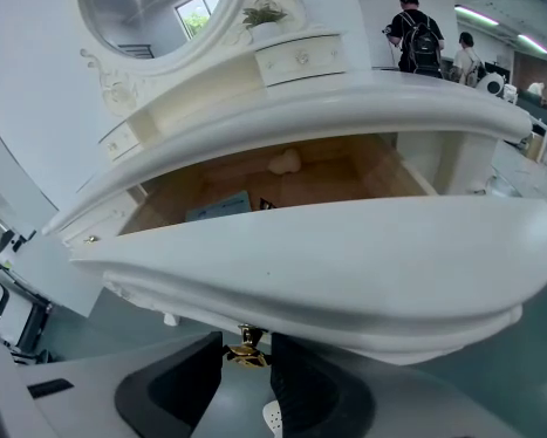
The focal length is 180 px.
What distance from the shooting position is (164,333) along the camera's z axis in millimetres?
712

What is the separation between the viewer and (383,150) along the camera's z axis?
0.167 m

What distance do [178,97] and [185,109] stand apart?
0.138 ft

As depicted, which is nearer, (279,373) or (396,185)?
(279,373)

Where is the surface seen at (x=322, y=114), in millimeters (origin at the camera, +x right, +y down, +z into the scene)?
(32, -66, 106)

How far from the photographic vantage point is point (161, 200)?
0.234m

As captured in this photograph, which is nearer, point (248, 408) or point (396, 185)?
point (396, 185)

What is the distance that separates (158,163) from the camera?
153mm

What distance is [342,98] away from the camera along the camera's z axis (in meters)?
0.100

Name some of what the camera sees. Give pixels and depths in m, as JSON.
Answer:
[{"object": "small brass handle", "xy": [245, 350], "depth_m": 0.088}]

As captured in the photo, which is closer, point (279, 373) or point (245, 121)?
point (279, 373)

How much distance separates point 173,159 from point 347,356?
0.195 m

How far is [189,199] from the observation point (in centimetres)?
28.9

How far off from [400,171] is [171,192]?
0.966 feet

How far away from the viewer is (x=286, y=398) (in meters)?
0.071

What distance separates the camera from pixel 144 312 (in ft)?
2.715

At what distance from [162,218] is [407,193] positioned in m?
0.292

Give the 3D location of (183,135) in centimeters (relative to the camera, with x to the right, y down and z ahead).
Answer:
(-7.5, -7.5, 13.6)
